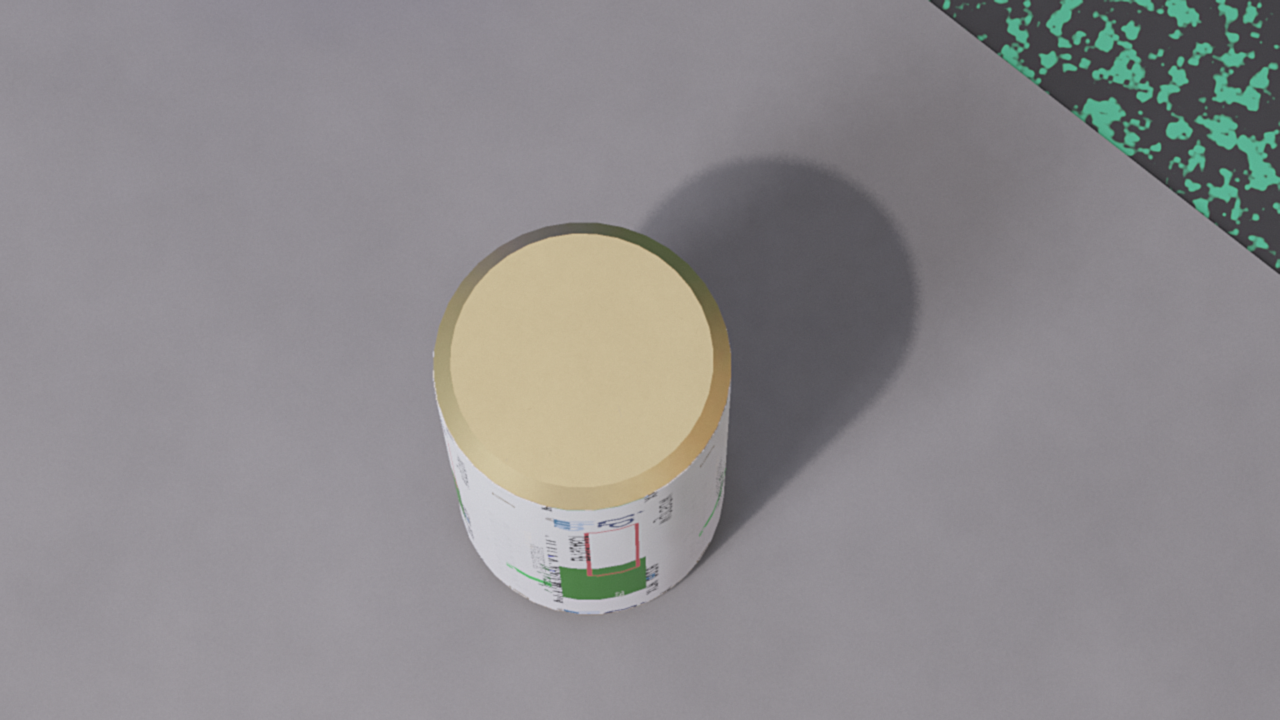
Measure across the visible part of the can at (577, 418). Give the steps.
Actual size ≈ 6.3 cm
Edges: (441, 418), (728, 418)
Size in the image = 728 − 441 = 287 px
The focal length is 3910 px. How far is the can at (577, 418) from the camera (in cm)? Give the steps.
Distance = focal length × actual size ÷ size in the image = 3910 × 6.3 ÷ 287 = 85.8 cm
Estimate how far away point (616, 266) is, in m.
0.866
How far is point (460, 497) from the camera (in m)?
0.932
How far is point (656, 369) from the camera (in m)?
0.860
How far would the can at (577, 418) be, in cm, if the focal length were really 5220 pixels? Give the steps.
Distance = focal length × actual size ÷ size in the image = 5220 × 6.3 ÷ 287 = 114.6 cm
